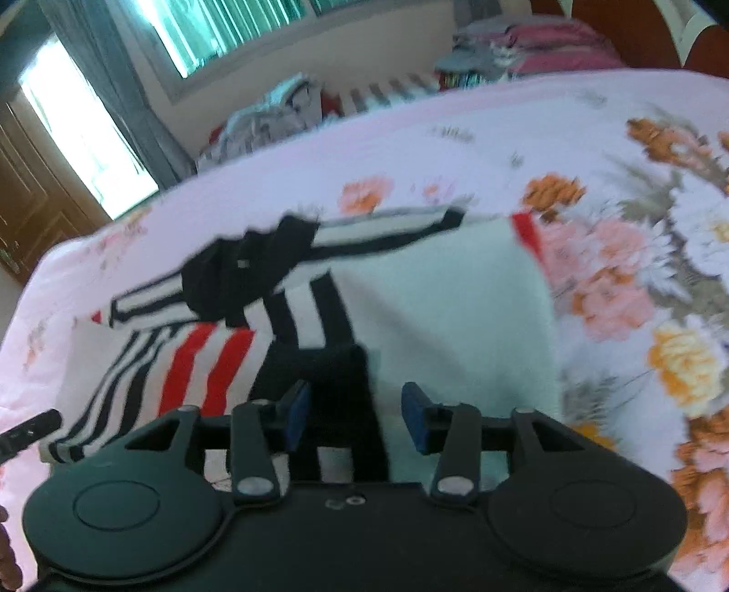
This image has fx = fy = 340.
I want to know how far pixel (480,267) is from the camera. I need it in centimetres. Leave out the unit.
19.7
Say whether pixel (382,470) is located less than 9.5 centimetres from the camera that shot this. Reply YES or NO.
NO.
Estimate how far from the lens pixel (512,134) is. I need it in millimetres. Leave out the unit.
301
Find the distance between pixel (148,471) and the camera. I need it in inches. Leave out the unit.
2.1
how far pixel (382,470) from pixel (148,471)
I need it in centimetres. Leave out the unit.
10.6
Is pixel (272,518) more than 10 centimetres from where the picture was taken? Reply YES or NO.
NO.
